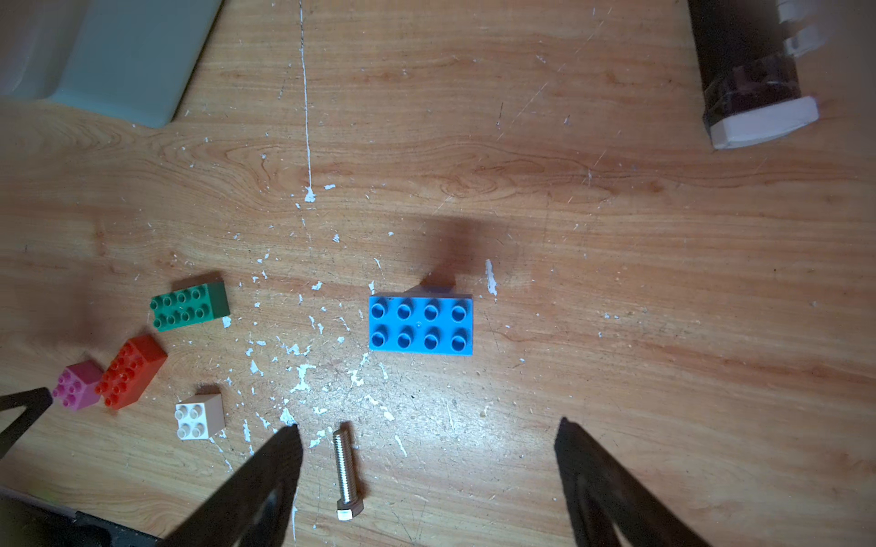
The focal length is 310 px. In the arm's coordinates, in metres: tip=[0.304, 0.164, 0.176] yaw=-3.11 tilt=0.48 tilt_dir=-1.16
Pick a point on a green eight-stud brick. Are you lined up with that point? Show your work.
Green eight-stud brick: at (196, 304)
Going straight down, the gripper lands at: (459, 357)
Gap right in the picture ≈ -0.246 m
Gap up in the picture ≈ 0.014 m
Picture right, in the arm's axes = (cos(yaw), sin(yaw)) = (cos(-3.11), sin(-3.11)) = (-1.000, -0.032)
Picture up, in the arm's axes = (-sin(yaw), cos(yaw)) = (0.032, -1.000)
Move = gap right × picture right + gap up × picture up = -0.246 × (-1.000, -0.032) + 0.014 × (0.032, -1.000) = (0.246, -0.006) m
Target = tip + move = (0.304, 0.164) + (0.246, -0.006) = (0.550, 0.158) m
Distance to move = √(0.246² + (-0.006)²) = 0.246 m
Lined up (within 0.02 m)? 0.246 ≥ 0.02, so no
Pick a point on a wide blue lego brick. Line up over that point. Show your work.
Wide blue lego brick: at (427, 323)
Going straight down, the gripper lands at: (459, 357)
Gap right in the picture ≈ -0.018 m
Gap up in the picture ≈ 0.018 m
Picture right, in the arm's axes = (cos(yaw), sin(yaw)) = (cos(-3.11), sin(-3.11)) = (-1.000, -0.032)
Picture up, in the arm's axes = (-sin(yaw), cos(yaw)) = (0.032, -1.000)
Move = gap right × picture right + gap up × picture up = -0.018 × (-1.000, -0.032) + 0.018 × (0.032, -1.000) = (0.019, -0.017) m
Target = tip + move = (0.304, 0.164) + (0.019, -0.017) = (0.323, 0.147) m
Distance to move = √(0.019² + (-0.017)²) = 0.025 m
Lined up to begin with (within 0.02 m)? 0.025 ≥ 0.02, so no
